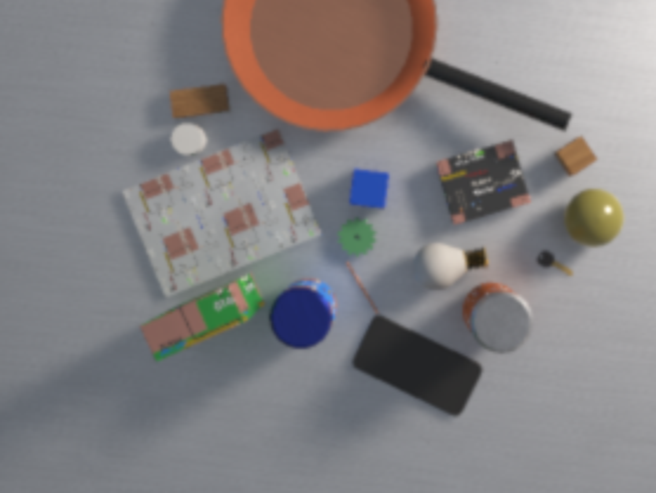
- Looking at this photo, what's the depth of the box at (201,317)? Give it in centimeters.
- Approximately 106.6 centimeters
- What's the distance to the spot at (192,204) from the camera position? Give it in centimeters.
- Approximately 123.0 centimeters
- Estimate the true distance between the ball at (593,218) and the block at (199,100). Give it in centimeters.
- Approximately 46.1 centimeters
- camera to the pan at (343,27) distance pls
Give it in centimeters.
- Approximately 121.6 centimeters
- What's the spatial distance between the pan at (343,27) and the box at (201,317)? Give it in centimeters.
- Approximately 38.2 centimeters
